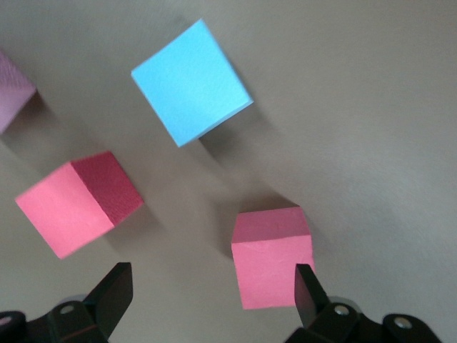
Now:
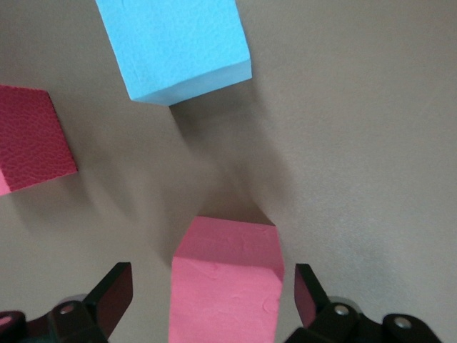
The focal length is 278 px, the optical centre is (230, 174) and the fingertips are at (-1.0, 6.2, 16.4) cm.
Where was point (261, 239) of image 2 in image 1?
[290, 217]
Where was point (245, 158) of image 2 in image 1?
[263, 162]
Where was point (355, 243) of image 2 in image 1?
[365, 204]
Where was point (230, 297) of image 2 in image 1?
[278, 262]
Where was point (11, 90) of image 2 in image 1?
[93, 159]
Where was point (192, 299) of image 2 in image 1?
[251, 270]
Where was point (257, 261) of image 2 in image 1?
[290, 233]
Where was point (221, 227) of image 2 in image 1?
[259, 217]
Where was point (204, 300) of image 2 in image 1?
[260, 269]
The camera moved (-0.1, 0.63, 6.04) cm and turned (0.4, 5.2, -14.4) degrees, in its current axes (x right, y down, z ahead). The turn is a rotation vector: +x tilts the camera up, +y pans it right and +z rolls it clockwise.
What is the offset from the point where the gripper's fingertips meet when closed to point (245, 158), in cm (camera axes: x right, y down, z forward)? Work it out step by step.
Same point in image 1: (263, 162)
Lens distortion: small, but the point shifts too little to triangulate reliably
Depth by eye ≈ 19.1 cm
Right of the camera = (x - centre x) × depth / focal length = (245 - 230) × 19.1 / 278 = 1.0 cm
Down from the camera = (y - centre y) × depth / focal length = (158 - 174) × 19.1 / 278 = -1.1 cm
Offset = (right, down, depth) - fingertips = (1.0, -1.1, 19.1) - (-1.0, 6.2, 16.4) = (2.0, -7.3, 2.7) cm
Between the fingers? no
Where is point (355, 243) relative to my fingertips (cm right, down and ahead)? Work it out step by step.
Same point in image 1: (365, 204)
Lens distortion: small
With the camera's turn undone = (365, 204) rotated by (-0.4, -5.2, 14.4) degrees = (324, 233)
Shift in x = 324 - 355 = -31 px
Pixels from centre = 324 - 230 = 94 px
Depth = (focal length × move right - pixels from centre × move ahead) / shift = (278 × (-0.1) - 94 × 6.04) / (-31) = (-27.8 - 567.76) / (-31) = -595.56 / (-31) = 19.2 cm
Right of the camera = (x - centre x) × depth / focal length = (355 - 230) × 19.2 / 278 = 8.6 cm
Down from the camera = (y - centre y) × depth / focal length = (243 - 174) × 19.2 / 278 = 4.8 cm
Offset = (right, down, depth) - fingertips = (8.6, 4.8, 19.2) - (-1.0, 6.2, 16.4) = (9.6, -1.4, 2.8) cm
Between the fingers? no
